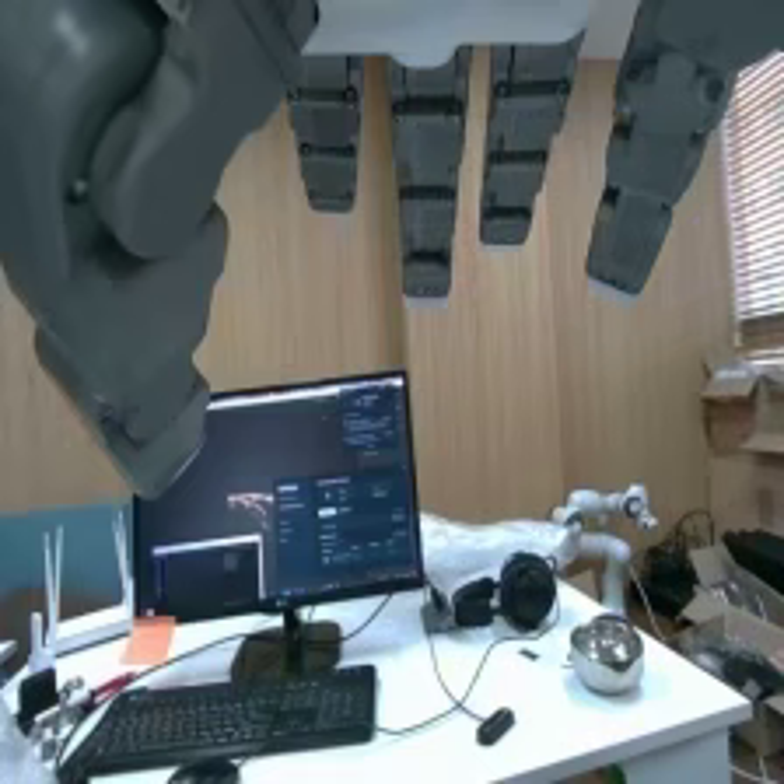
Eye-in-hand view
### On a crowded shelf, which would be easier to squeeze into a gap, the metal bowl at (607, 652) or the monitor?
The metal bowl.

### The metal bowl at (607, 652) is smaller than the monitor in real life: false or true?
True.

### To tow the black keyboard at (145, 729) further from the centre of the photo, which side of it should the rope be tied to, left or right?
Left.

